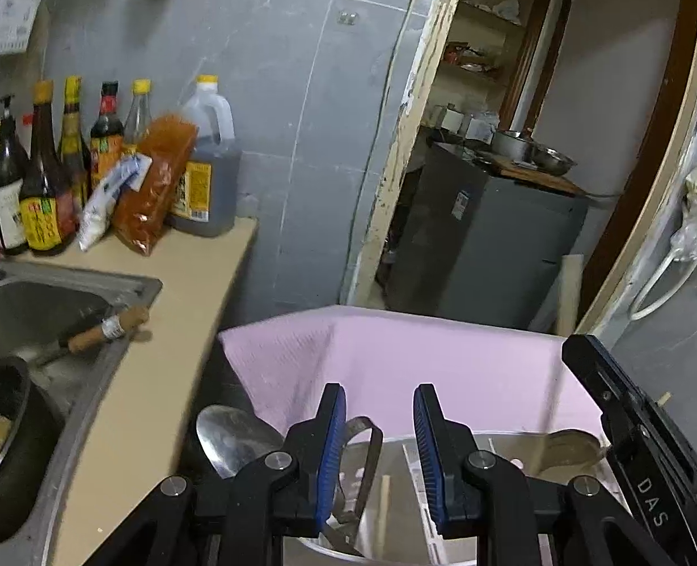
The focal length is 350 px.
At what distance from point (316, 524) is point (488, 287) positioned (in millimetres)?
1253

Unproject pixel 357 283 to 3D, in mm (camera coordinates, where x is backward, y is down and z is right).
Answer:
(-732, 1, 19)

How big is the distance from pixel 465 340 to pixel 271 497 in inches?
15.15

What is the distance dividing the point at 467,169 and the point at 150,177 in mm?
974

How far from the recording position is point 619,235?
0.771 meters

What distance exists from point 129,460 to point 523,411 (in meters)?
0.418

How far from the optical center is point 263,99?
51.2 cm

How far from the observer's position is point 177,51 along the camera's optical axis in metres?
0.443

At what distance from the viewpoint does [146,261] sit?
44.7 centimetres

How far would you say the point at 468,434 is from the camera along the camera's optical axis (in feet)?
0.282

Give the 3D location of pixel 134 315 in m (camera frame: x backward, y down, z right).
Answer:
(-0.303, 0.029, -0.216)

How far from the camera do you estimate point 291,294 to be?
72.6 cm

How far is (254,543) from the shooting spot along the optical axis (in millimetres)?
51

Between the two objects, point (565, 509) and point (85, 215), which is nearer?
point (565, 509)

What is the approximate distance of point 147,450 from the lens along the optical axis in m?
0.231

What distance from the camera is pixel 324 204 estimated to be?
2.053 feet

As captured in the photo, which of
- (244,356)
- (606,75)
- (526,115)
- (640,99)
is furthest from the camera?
(526,115)

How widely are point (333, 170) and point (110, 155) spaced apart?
15.85 inches

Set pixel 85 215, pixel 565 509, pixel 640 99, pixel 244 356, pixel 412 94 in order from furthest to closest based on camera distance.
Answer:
1. pixel 640 99
2. pixel 412 94
3. pixel 85 215
4. pixel 244 356
5. pixel 565 509

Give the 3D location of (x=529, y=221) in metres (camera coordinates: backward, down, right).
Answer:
(-1.064, -0.220, 0.609)

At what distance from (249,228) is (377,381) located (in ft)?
1.236

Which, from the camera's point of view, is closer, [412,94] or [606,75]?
[412,94]

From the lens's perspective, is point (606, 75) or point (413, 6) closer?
point (413, 6)
